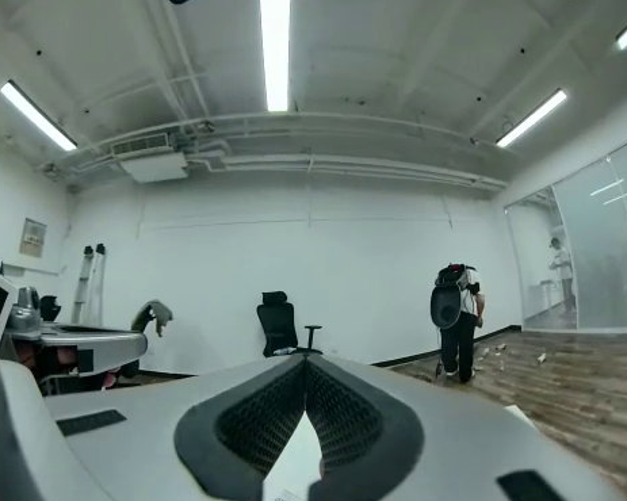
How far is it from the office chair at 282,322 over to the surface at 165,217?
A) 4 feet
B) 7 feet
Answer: B
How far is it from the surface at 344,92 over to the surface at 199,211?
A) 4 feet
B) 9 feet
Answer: B
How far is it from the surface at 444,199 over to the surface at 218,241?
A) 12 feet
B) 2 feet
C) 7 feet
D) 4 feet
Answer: A
